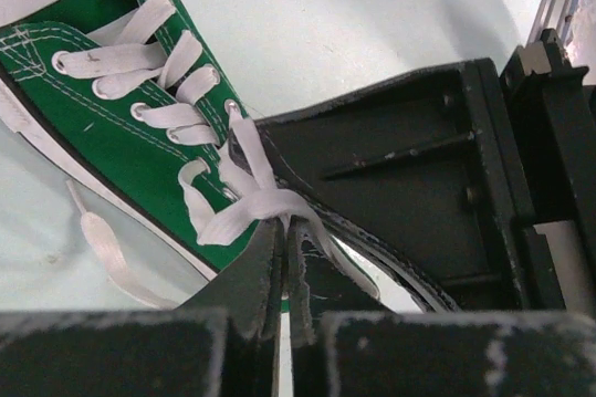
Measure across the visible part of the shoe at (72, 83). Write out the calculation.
True size ≈ 8.7 cm
Endpoints: (7, 127), (184, 9)
Size in the image = sqrt((184 - 7)^2 + (127 - 9)^2) = 213 px
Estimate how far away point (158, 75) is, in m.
0.19
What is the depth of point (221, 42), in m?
0.27
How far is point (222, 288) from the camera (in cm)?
8.7
